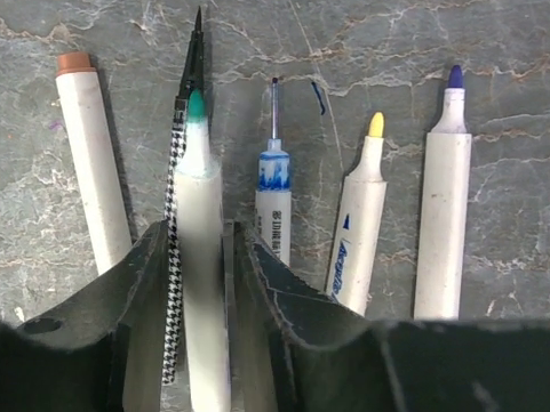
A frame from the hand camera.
<question>Identify whether the white-barrelled pen at pixel (449, 139) is left or right of the gripper in the image.</question>
<answer>right</answer>
<question>How far should I advance the hand so its fingertips are level with the white-barrelled pen at pixel (449, 139)? Give it in centimeters. Digits only.</question>
<answer>1.9</answer>
